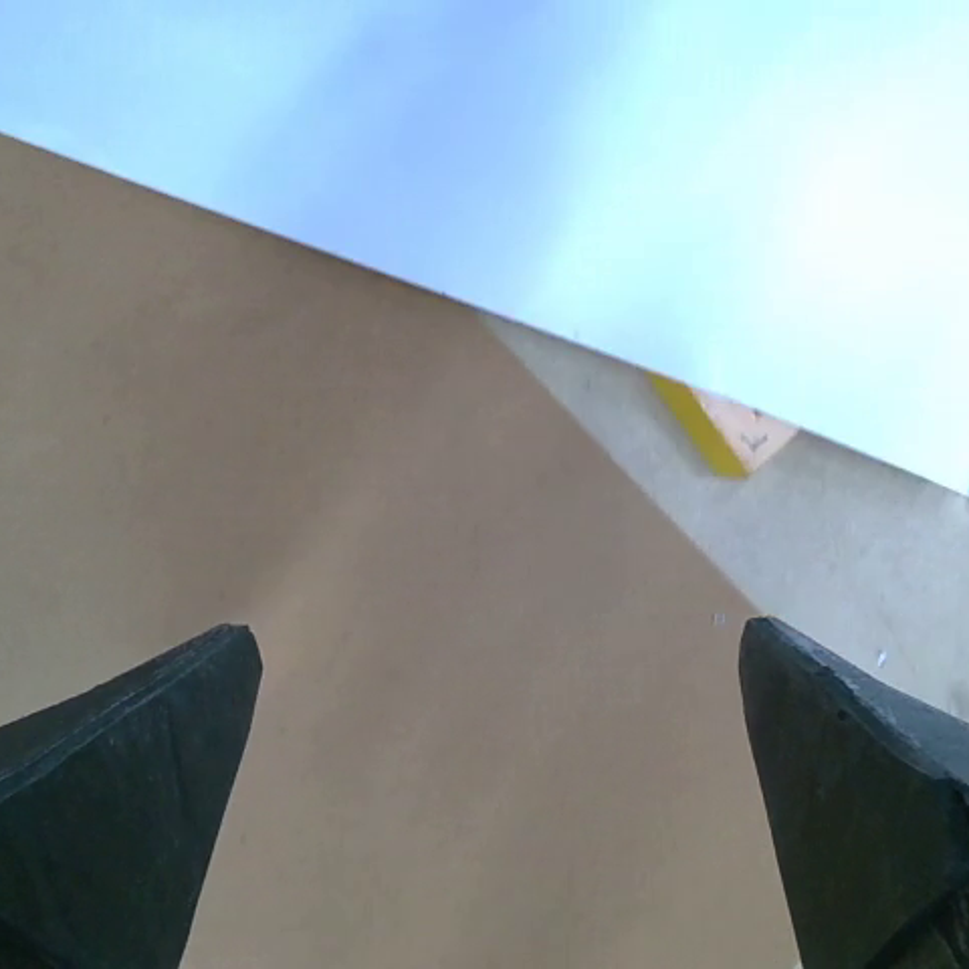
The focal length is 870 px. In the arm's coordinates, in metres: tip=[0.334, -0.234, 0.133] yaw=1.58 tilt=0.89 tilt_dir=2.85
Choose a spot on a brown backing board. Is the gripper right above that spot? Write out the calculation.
Brown backing board: pixel (75, 428)
Going straight down, the gripper lands at: (380, 579)
Gap right in the image ≈ -0.081 m
Gap up in the image ≈ 0.042 m
Image right, in the arm's axes = (cos(yaw), sin(yaw)) = (cos(1.58), sin(1.58)) = (-0.009, 1.000)
Image up, in the arm's axes = (-sin(yaw), cos(yaw)) = (-1.000, -0.009)
Move = gap right × image right + gap up × image up = -0.081 × (-0.009, 1.000) + 0.042 × (-1.000, -0.009) = (-0.041, -0.081) m
New position = tip + move = (0.334, -0.234) + (-0.041, -0.081) = (0.293, -0.315) m
Distance to move = √((-0.041)² + (-0.081)²) = 0.091 m
Lined up (within 0.02 m)? 0.091 ≥ 0.02, so no
